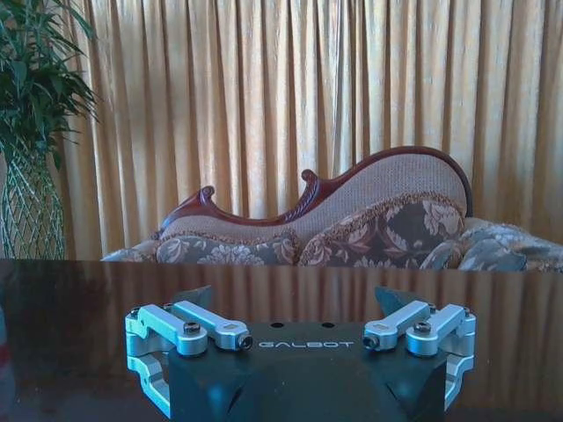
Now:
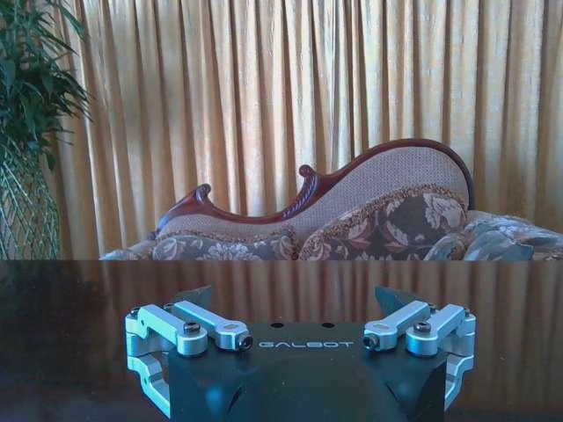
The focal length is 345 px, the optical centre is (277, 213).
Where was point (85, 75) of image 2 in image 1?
[92, 76]
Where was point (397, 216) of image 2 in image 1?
[396, 222]
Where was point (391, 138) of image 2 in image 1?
[392, 145]
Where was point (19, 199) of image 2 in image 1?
[26, 196]
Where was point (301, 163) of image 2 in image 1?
[303, 167]
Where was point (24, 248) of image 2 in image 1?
[30, 245]
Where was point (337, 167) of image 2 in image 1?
[338, 172]
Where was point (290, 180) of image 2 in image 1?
[292, 184]
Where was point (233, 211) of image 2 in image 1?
[235, 213]
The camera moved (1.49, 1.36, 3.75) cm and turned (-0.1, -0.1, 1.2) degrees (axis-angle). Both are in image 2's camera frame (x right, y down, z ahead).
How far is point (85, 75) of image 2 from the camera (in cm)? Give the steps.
In image 1: (92, 76)
Lens distortion: small
Corrected for the turn = (92, 76) rotated by (0.1, 0.1, -1.2) degrees = (90, 79)
Parallax in x = 90 - 85 = 5 px, too small to triangulate
Depth ~ 245.1 cm
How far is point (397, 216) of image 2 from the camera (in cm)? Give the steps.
In image 1: (396, 222)
Lens distortion: small
Corrected for the turn = (396, 222) rotated by (0.1, 0.1, -1.2) degrees = (397, 219)
Parallax in y = 219 - 216 = 3 px, too small to triangulate
Depth ~ 146.7 cm
